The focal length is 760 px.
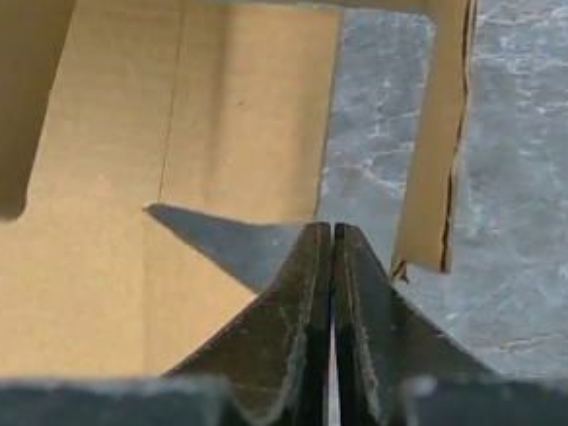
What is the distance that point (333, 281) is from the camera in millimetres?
118

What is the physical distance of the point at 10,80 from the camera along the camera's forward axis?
10.8cm

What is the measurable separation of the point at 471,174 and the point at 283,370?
19.4 centimetres

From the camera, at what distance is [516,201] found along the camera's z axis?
26.5cm

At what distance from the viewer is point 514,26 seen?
0.870 ft

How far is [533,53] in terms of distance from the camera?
10.46 inches

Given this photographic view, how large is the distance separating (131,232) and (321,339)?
11.8cm

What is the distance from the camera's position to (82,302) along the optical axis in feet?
0.683

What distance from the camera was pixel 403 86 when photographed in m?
0.263

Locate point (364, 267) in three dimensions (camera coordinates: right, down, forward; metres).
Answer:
(0.013, 0.009, 0.122)

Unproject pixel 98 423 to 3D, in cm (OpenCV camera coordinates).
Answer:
(-0.8, 0.9, 3.5)

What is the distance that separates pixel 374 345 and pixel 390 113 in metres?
0.182

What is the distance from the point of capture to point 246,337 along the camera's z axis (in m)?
0.095

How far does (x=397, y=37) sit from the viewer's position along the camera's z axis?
263 mm

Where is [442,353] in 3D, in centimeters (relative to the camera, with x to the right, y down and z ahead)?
(1.8, 1.6, 8.8)
